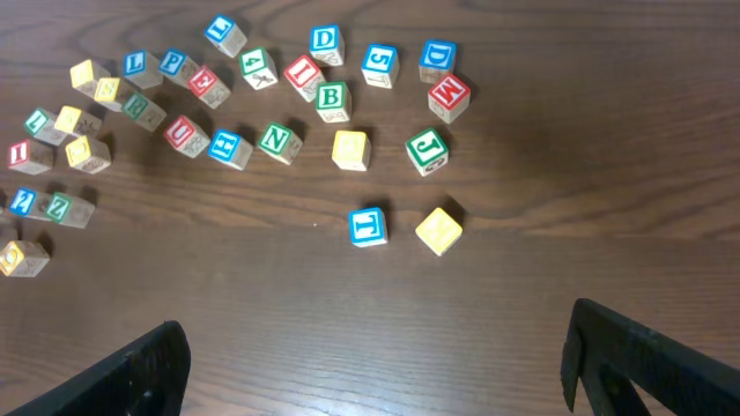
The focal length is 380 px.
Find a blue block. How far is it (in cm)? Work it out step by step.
Position in the image: (368, 232)
Edge pixels: (364, 209), (370, 245)
Size in the image = sqrt((370 - 364)**2 + (245 - 209)**2) = 36 px
Real size ~ 3.4 cm
Depth = focal length * real size / size in the image = 380 * 3.4 / 36 = 35.9 cm
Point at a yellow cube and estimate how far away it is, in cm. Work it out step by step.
Position in the image: (350, 155)
Edge pixels: (333, 149), (370, 152)
Size in the image = sqrt((370 - 333)**2 + (152 - 149)**2) = 37 px
Real size ~ 3.6 cm
Depth = focal length * real size / size in the image = 380 * 3.6 / 37 = 37.0 cm
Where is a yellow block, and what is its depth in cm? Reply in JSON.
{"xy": [78, 148], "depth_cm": 43.0}
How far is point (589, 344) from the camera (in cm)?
8.6
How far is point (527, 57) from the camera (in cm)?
38.1
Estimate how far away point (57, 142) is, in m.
0.475
